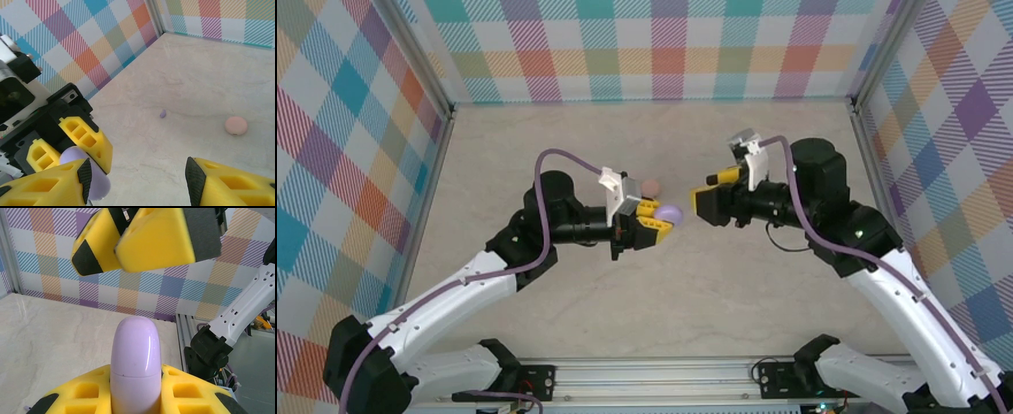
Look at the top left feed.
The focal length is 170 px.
Along the gripper's forward direction, how far do the fingertips have left to the pink case at (236, 126) (centimeters)? Digits only. 27.9
The pink case at (236, 126) sideways from the fingers: how far (centimeters)? Digits only. Positive means right. 24.6
